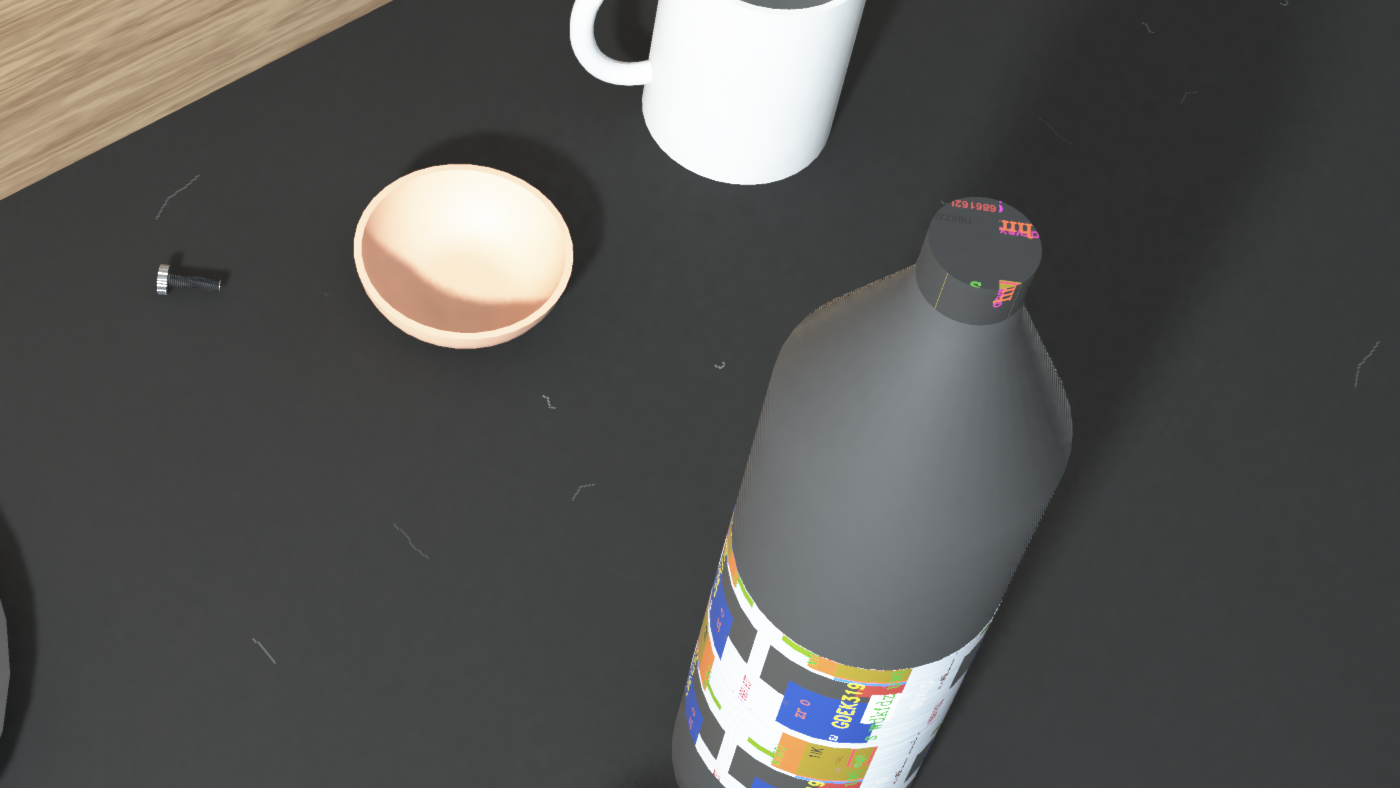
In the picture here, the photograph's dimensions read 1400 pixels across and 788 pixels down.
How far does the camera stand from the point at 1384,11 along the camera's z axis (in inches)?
44.32

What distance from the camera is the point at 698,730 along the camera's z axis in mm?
814

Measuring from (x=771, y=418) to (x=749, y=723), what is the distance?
143 millimetres

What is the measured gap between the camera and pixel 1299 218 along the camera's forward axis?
1.047 m

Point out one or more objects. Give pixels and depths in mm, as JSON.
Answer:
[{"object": "bowl", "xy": [463, 255], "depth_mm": 971}]

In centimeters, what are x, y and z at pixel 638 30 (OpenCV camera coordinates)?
(-2.7, -16.2, 105.7)

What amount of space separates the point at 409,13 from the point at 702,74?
15.5 cm

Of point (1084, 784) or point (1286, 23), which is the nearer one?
point (1084, 784)

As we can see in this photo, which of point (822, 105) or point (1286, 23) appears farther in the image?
point (1286, 23)

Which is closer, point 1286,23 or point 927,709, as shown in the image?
point 927,709

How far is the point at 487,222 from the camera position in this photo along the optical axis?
974 mm

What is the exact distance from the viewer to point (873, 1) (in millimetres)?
1086

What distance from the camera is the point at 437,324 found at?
0.950 metres

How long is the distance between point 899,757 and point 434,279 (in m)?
0.300

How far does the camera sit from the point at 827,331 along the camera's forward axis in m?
0.662

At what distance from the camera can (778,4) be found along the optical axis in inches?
40.78

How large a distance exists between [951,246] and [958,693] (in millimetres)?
321

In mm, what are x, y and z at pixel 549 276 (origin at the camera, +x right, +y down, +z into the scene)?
(-61, -47, 957)
